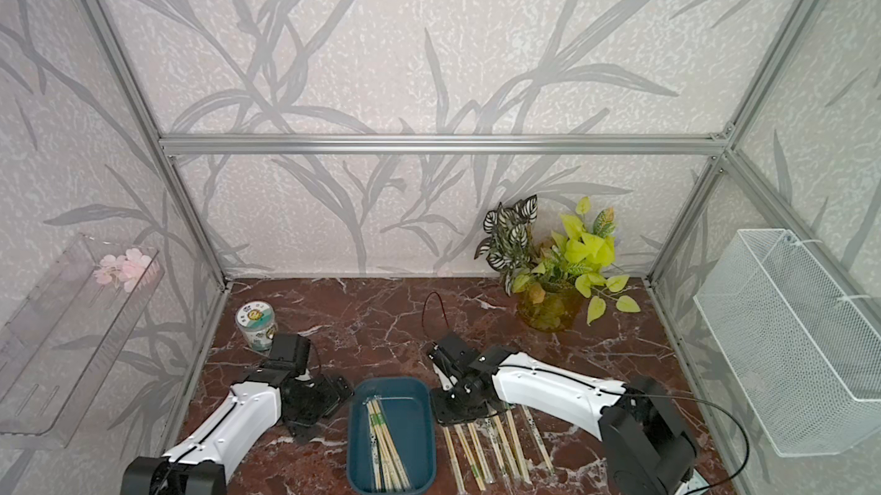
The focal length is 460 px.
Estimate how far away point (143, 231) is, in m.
0.940
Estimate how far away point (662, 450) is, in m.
0.519
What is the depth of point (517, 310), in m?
1.157
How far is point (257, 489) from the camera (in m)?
0.873
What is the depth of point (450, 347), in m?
0.747
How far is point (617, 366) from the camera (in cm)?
105.4
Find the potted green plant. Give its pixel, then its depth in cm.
(547, 278), 98.0 cm
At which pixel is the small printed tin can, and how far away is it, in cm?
(255, 319), 103.2 cm
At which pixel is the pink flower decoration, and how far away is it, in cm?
(133, 268), 77.2 cm
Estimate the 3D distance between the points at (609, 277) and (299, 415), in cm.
65.3
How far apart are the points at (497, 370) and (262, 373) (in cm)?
33.7
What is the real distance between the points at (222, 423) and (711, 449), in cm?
92.2
